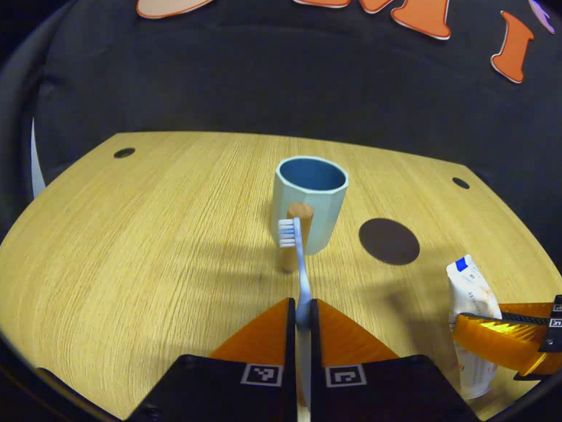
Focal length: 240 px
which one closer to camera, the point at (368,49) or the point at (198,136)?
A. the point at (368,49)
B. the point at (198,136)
A.
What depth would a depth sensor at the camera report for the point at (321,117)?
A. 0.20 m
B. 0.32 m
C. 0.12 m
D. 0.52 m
D.
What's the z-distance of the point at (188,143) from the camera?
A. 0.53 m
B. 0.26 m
A.
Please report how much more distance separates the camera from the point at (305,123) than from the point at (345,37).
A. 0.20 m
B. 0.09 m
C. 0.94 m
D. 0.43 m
A.
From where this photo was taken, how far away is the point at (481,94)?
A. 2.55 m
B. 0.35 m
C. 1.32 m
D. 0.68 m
B.
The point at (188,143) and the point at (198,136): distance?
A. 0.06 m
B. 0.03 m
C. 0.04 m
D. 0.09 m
C.
